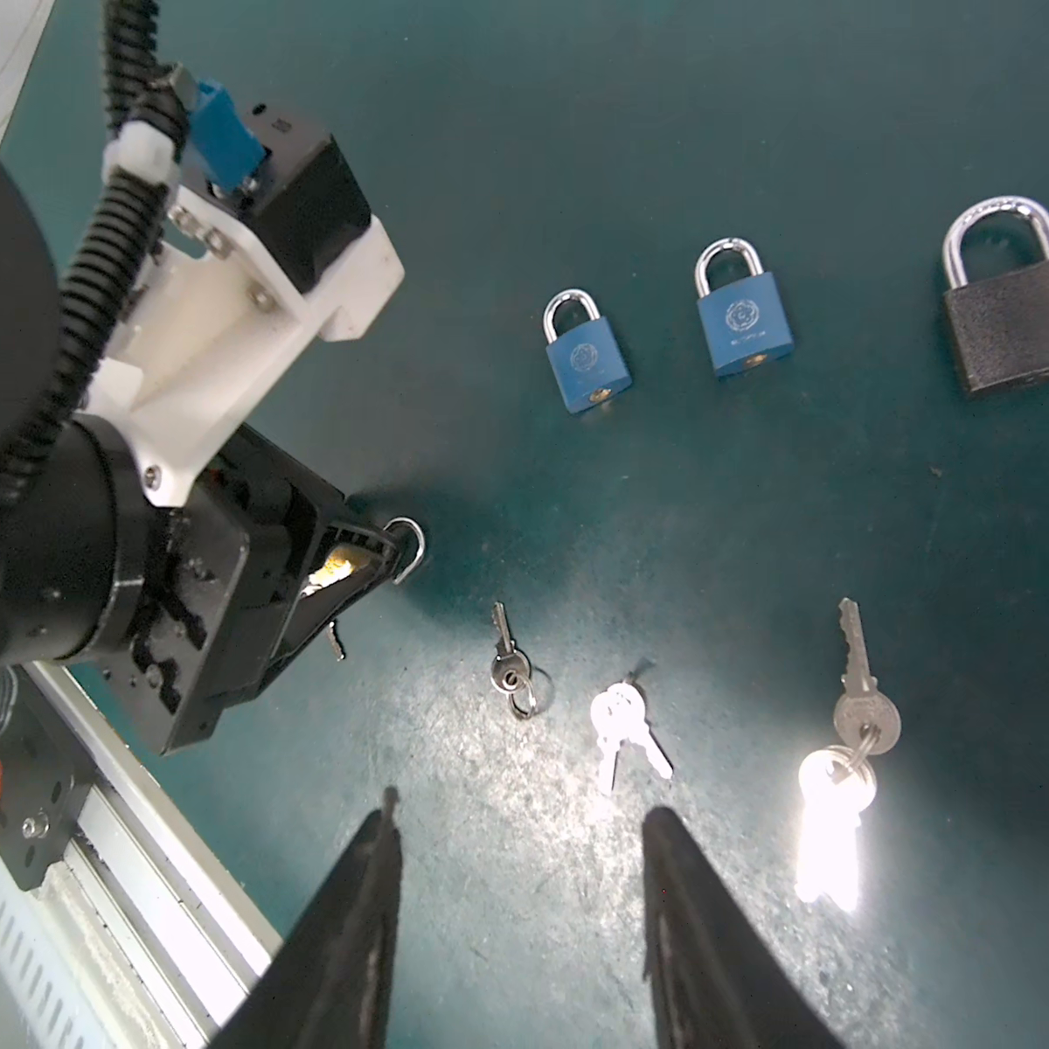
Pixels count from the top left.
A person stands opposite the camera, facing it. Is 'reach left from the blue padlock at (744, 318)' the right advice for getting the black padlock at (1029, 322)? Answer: Yes
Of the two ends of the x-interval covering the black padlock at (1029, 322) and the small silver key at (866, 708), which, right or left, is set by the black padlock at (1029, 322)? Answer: Right
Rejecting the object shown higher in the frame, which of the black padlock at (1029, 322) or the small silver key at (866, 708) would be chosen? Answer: The small silver key
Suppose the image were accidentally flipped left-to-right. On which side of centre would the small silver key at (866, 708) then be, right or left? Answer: Left
